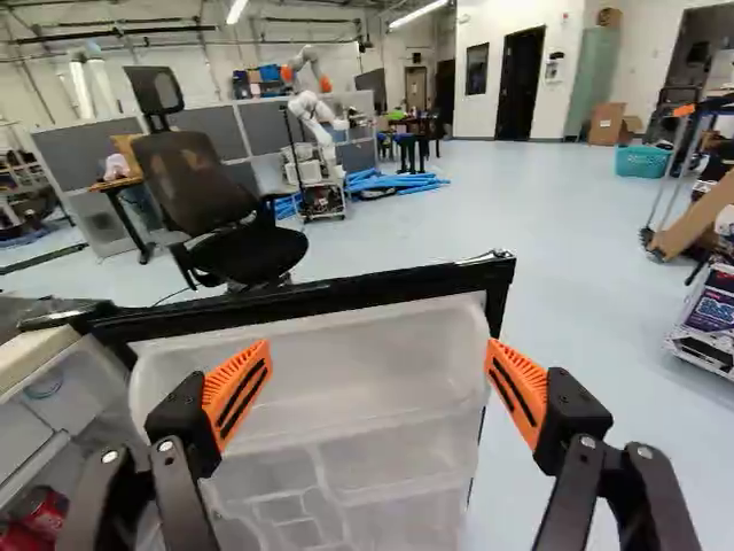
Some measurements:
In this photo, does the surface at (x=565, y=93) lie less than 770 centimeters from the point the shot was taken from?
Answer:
Yes.
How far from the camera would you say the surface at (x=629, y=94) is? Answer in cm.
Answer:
482.1 centimeters.
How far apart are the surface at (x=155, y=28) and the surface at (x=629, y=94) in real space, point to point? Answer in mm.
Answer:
8856 millimeters.
